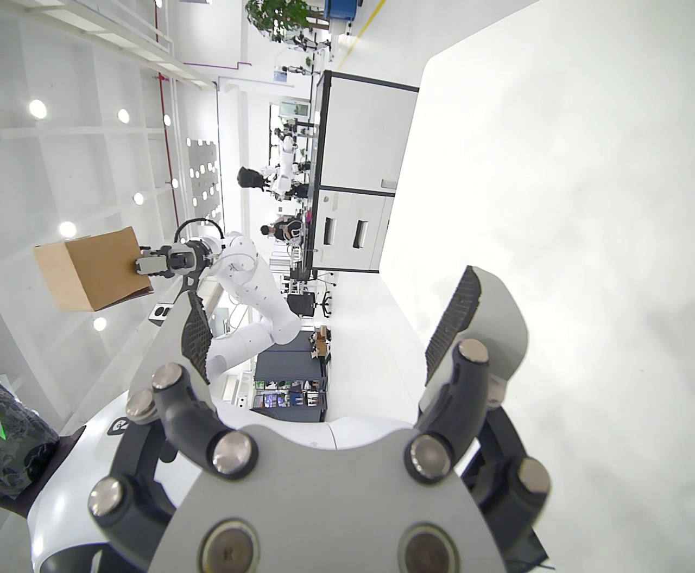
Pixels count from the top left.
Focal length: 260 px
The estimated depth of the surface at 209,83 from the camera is 6.03 metres.
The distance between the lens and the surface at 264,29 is 3.70 metres.
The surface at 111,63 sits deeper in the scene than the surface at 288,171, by 2.62 metres.
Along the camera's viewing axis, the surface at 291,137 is 1.92 metres out.
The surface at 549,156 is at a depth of 0.31 metres.
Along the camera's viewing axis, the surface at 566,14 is 0.27 metres out.
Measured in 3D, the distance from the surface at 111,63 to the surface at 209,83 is 2.04 metres.
